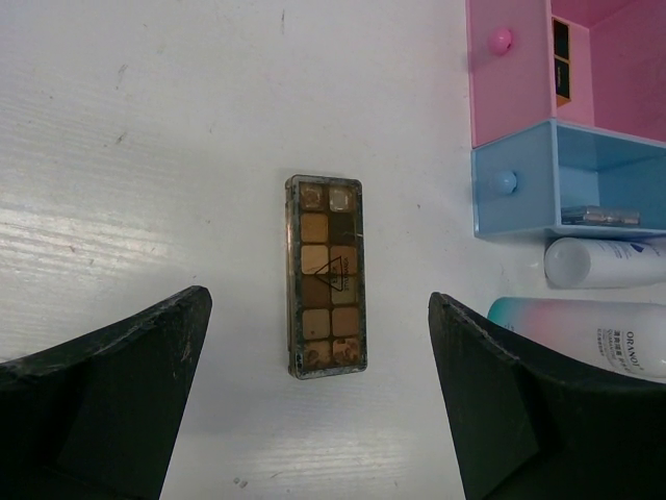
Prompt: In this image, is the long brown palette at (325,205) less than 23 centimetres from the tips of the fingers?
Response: Yes

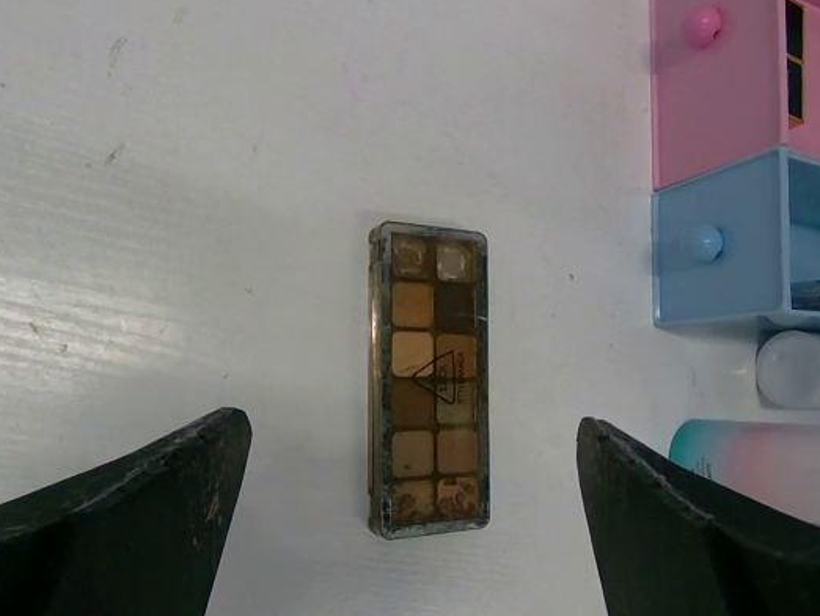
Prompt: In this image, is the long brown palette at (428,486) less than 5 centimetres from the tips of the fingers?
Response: No

